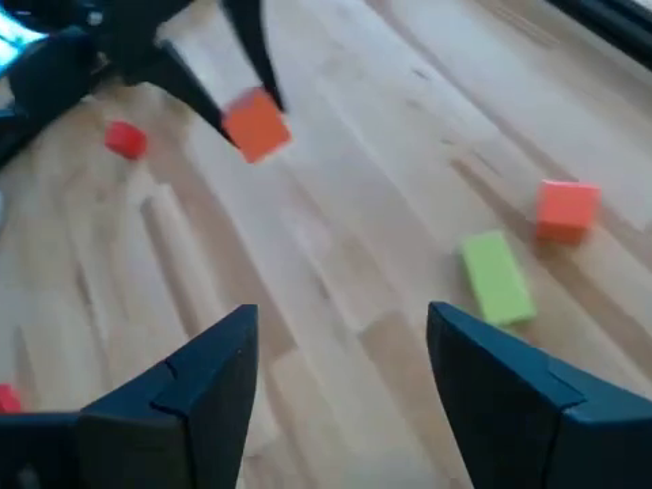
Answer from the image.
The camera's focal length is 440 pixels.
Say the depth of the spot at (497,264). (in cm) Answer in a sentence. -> The spot at (497,264) has a depth from the camera of 29.9 centimetres.
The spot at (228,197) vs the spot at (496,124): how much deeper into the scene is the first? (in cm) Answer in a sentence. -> Subtracting the depth of the spot at (496,124) from that of the spot at (228,197) gives 7.5 centimetres.
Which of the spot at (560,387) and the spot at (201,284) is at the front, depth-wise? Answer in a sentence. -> The spot at (560,387) and the spot at (201,284) differ in depth, and the closer of them is the spot at (560,387).
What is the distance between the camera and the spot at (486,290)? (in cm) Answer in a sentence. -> The range from the camera to the spot at (486,290) is 29.7 centimetres.
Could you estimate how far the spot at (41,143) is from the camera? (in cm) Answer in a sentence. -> The image puts the spot at (41,143) at a depth of 57.0 centimetres.
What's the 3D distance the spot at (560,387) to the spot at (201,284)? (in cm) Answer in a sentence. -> A straight line from the spot at (560,387) to the spot at (201,284) would be 36.7 centimetres long.
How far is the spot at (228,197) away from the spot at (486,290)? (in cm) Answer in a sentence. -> The 3D distance between the spot at (228,197) and the spot at (486,290) comes to 24.7 centimetres.
